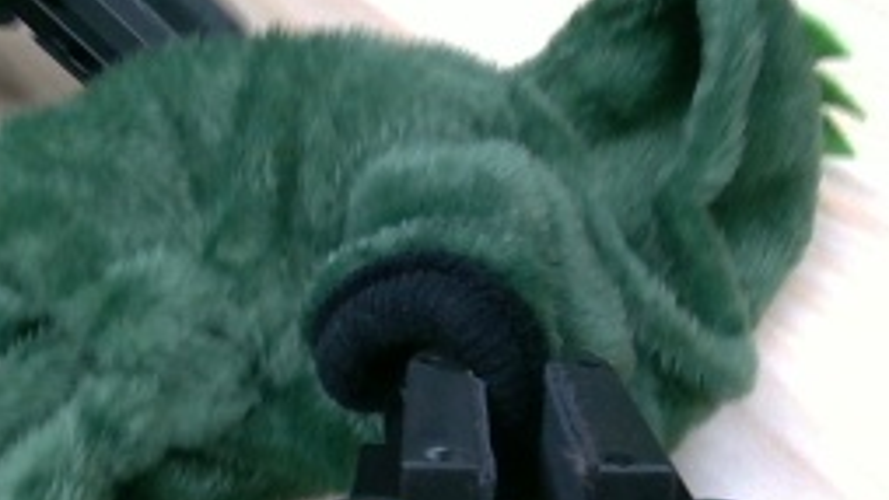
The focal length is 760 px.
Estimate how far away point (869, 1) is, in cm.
24.3
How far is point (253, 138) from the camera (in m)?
0.147
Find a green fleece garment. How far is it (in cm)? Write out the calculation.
Location: (33, 372)
Opposite edges: (203, 41), (325, 489)
Size in pixels = sqrt((325 - 203)^2 + (489 - 41)^2) = 464 px
True size ≈ 9.0 cm
Distance from the camera = focal length * true size / size in pixels = 760 * 9.0 / 464 = 14.7 cm
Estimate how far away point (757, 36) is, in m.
0.150
